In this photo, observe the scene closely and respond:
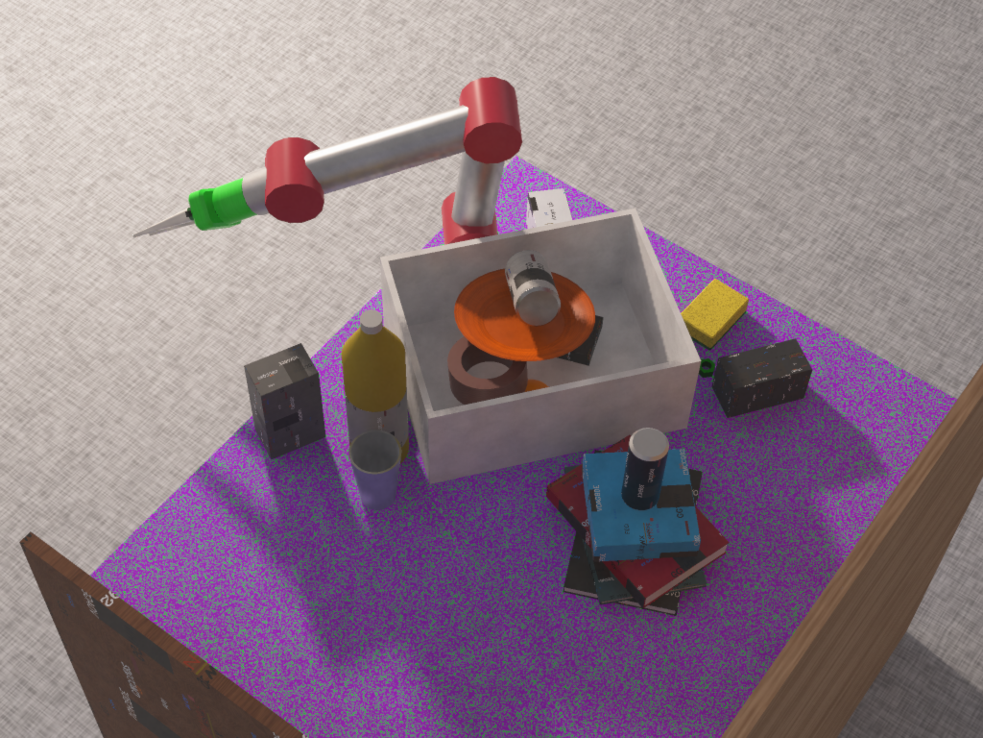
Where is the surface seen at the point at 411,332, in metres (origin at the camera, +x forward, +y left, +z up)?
(2.530, 0.126, 0.058)

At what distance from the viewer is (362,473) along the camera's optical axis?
88.52 inches

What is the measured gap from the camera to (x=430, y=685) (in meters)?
2.18

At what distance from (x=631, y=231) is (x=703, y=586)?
568 mm

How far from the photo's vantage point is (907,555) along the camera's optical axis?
6.941ft

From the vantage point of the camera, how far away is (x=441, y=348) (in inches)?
98.91

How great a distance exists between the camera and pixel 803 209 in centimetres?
363.4

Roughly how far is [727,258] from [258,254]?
1.03 metres

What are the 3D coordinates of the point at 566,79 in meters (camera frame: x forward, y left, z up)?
(3.865, -0.180, 0.693)

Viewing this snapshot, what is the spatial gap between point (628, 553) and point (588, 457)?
0.495 ft

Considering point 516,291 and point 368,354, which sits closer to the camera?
point 368,354

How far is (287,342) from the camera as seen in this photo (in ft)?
11.10

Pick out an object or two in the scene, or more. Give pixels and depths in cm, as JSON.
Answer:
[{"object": "box", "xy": [635, 527], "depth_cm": 222.0}, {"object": "plate", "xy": [513, 336], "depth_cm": 237.6}]

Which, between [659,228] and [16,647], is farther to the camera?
[659,228]

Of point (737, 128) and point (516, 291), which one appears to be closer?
point (516, 291)

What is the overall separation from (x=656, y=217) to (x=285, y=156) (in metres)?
1.46

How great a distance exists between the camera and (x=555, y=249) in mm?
2481

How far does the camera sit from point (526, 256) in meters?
2.40
